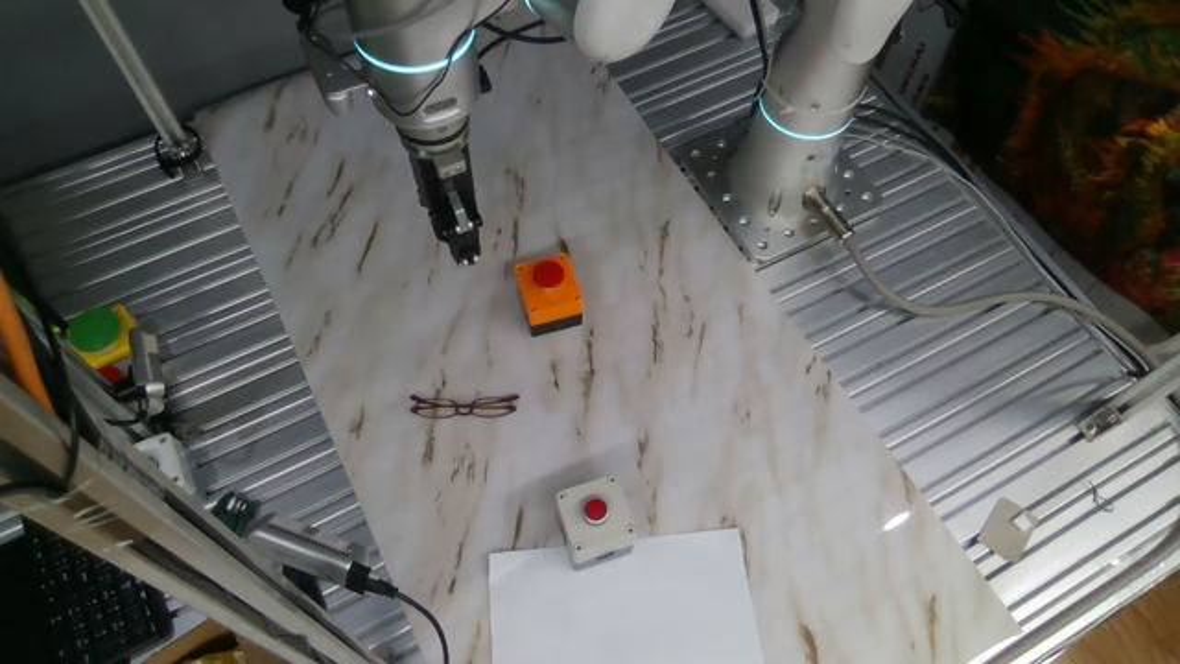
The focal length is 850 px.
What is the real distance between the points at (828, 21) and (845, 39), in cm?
2.9
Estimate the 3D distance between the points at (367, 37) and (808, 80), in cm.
55.5
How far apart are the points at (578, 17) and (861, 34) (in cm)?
43.8
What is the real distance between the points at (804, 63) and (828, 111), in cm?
7.9
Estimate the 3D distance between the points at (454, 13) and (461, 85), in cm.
7.7
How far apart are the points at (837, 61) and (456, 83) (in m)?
0.480
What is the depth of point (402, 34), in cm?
64.9
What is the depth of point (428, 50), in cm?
67.0
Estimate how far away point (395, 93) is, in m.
0.710
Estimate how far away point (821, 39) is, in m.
0.953
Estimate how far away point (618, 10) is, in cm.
61.9
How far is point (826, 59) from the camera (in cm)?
97.2
